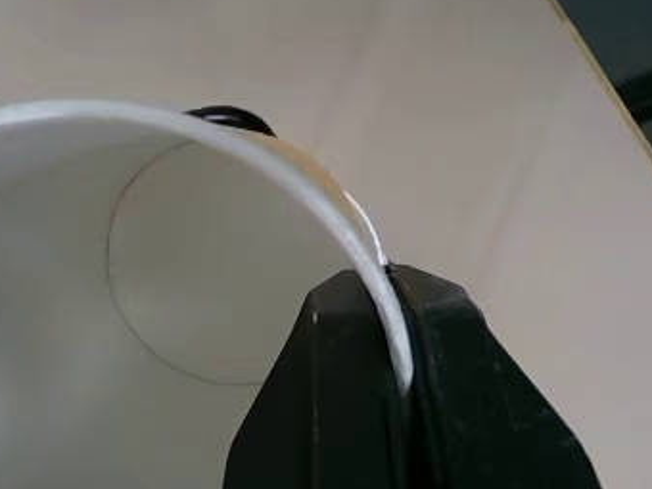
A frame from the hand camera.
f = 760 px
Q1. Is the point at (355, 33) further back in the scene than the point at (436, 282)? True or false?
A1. True.

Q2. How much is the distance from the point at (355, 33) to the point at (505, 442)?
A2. 31.4 cm.

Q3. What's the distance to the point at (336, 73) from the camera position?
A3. 34.9 cm.

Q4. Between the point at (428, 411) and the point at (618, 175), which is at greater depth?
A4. The point at (618, 175).

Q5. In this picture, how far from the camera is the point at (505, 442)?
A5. 6.4 cm.

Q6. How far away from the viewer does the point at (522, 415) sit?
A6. 6.6 cm.

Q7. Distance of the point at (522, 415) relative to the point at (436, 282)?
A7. 1.9 cm.

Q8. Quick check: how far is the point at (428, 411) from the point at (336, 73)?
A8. 29.7 cm.

